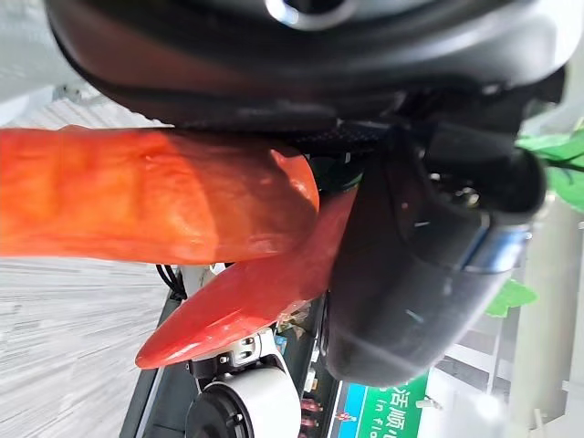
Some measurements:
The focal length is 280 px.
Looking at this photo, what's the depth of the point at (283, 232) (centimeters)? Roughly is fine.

9 cm

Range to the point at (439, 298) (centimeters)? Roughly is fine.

6 cm

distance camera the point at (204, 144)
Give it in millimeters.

83 mm

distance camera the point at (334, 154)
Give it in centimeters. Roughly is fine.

9 cm

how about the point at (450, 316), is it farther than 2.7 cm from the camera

yes

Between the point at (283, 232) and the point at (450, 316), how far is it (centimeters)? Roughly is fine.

5 cm

